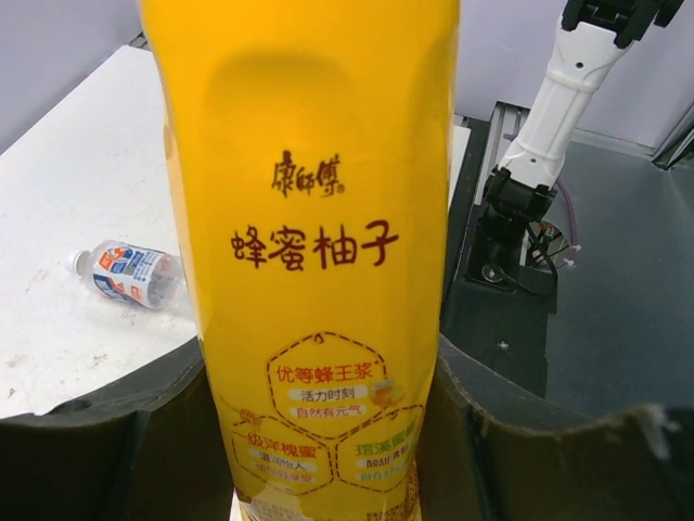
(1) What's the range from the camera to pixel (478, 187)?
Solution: About 29.5 inches.
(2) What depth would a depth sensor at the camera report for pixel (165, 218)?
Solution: Estimated at 26.8 inches.
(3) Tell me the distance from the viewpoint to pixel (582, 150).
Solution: It's roughly 32.1 inches from the lens.
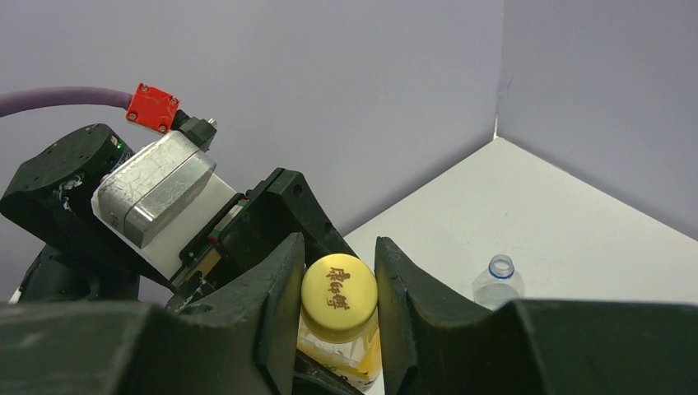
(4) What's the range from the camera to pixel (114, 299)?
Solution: About 9.7 inches.
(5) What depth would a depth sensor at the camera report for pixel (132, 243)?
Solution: Estimated at 6.0 inches.
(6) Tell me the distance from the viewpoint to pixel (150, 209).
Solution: It's roughly 5.5 inches from the lens.
